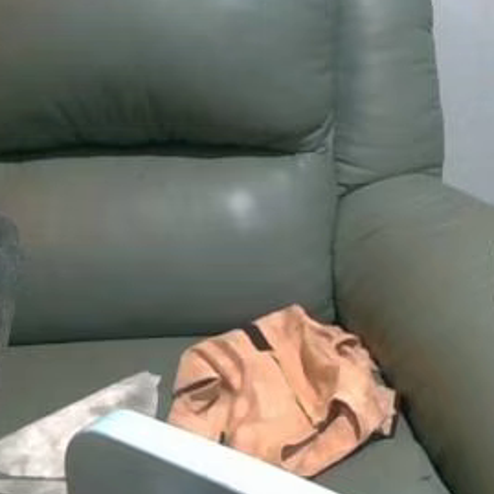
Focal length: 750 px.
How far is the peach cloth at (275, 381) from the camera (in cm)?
82.9
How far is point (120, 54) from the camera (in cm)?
96.5
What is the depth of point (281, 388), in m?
0.803
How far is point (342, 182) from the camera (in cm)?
103.6
